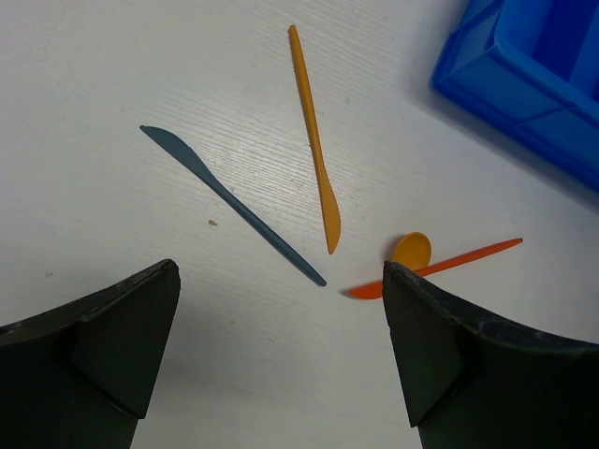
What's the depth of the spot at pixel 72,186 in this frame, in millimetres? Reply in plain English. The distance between the lens and the spot at pixel 72,186 is 263 millimetres.
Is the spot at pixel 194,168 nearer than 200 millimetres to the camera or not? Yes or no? no
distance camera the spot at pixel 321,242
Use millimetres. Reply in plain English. The spot at pixel 321,242 is at a depth of 307 millimetres.
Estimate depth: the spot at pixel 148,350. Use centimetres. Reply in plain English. Looking through the camera, the spot at pixel 148,350 is about 11.9 centimetres away.
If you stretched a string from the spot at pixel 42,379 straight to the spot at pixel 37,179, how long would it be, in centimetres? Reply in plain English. The spot at pixel 42,379 and the spot at pixel 37,179 sit about 23.9 centimetres from each other.
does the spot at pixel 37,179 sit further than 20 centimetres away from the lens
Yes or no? yes
